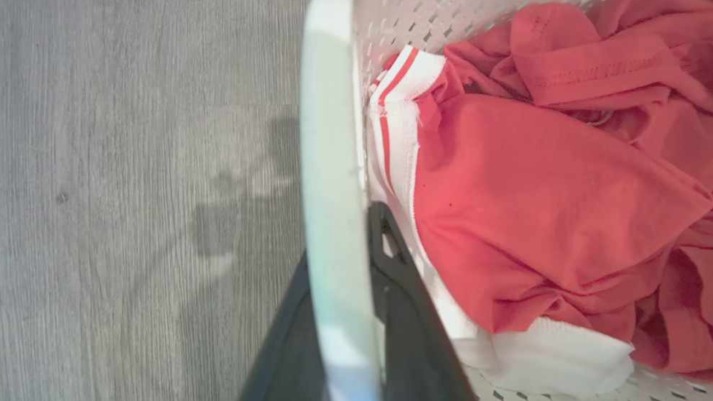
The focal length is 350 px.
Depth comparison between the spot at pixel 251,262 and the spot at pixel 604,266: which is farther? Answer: the spot at pixel 251,262
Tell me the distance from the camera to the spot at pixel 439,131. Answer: around 0.170 metres
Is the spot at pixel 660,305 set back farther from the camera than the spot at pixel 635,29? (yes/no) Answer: yes
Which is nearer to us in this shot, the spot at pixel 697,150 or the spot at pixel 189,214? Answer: the spot at pixel 697,150
